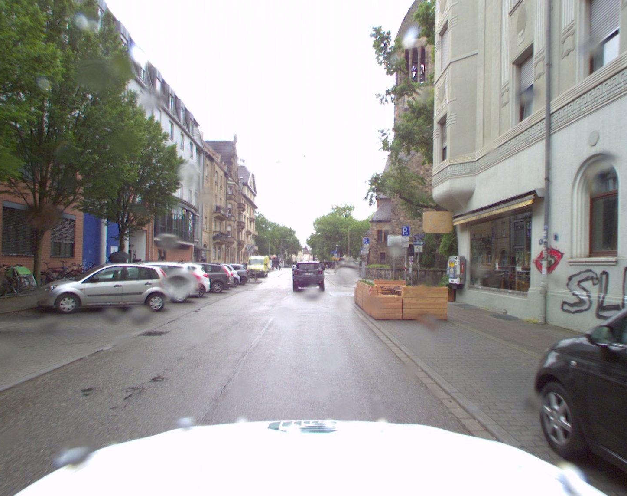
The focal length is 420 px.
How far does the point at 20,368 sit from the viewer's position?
237 inches

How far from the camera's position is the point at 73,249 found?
24.6m

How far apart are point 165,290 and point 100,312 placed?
1986 mm

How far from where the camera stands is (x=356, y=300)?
15815mm

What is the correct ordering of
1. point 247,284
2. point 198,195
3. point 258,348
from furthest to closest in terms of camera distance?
point 198,195 > point 247,284 > point 258,348

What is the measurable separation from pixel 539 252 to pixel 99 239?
27.5 meters

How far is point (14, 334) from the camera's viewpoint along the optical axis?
28.1ft

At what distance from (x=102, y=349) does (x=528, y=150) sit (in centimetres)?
1149

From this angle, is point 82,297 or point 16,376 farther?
point 82,297

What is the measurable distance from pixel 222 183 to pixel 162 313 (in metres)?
54.1

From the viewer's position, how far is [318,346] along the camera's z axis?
313 inches

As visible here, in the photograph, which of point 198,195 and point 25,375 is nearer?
point 25,375

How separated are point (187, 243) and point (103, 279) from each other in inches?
1317

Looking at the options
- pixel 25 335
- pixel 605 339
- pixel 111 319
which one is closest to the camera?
pixel 605 339

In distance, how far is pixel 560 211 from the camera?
1025 cm

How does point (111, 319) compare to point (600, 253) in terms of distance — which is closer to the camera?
point (600, 253)

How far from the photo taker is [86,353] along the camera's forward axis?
717 centimetres

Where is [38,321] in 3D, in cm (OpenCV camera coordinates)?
(-703, 185, 1034)

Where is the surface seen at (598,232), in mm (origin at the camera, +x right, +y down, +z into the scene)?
(6291, -321, 9642)

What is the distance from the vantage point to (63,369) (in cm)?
616

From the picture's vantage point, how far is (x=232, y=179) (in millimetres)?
75383

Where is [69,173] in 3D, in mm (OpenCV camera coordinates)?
(-8354, -2490, 14080)

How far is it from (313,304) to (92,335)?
841 centimetres
